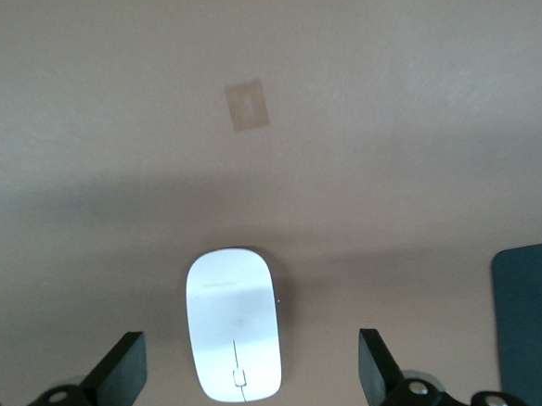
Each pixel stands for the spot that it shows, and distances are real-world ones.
For the log: distance between pixel <261, 270> and pixel <153, 175>? 9.6 cm
Check whether the distance from the camera to pixel <243, 68> exceeds 13 cm. Yes
How far does the camera sit from pixel <311, 58>? 22.8 cm
the depth at pixel <261, 270>? 24.4 cm
Taking depth into account, what's the distance between pixel <327, 366> and pixel <463, 298>? 11.1 cm
From where this photo was taken, how far away is pixel <327, 366>? 26.3 cm
Pixel <153, 175> is how far from the camera? 23.9 cm
